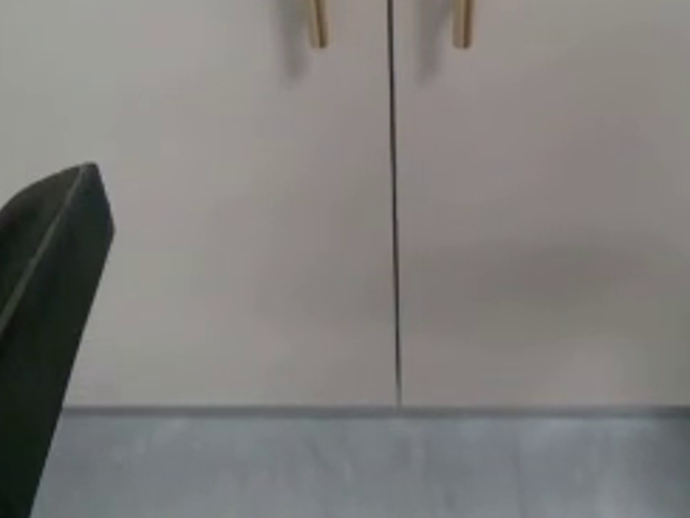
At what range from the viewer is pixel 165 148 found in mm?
605

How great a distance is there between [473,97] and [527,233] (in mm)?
142

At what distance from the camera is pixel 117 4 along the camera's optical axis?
516 millimetres

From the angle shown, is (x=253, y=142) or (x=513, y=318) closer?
(x=253, y=142)

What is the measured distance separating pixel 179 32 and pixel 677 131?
1.056ft

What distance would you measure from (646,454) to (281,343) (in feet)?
1.356

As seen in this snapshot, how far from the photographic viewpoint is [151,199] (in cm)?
64.6

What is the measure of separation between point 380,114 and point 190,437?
0.505 metres

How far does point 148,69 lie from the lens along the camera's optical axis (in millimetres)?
553

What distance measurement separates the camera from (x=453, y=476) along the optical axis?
3.048 ft

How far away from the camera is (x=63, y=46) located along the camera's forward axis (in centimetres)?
54.1

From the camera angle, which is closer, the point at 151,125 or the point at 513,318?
the point at 151,125

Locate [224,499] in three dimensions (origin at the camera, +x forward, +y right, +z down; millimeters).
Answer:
(921, -118, 236)

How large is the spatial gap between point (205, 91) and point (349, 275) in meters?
0.206

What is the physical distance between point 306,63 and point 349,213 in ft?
0.456

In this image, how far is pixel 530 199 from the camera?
2.110ft

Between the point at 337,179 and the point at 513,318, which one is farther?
the point at 513,318

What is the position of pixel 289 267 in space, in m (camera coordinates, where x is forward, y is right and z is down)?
(0.706, -0.041, 0.005)

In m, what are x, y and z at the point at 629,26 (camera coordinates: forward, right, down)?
(0.523, 0.166, -0.136)

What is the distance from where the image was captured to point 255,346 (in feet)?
2.589

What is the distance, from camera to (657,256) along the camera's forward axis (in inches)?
27.19
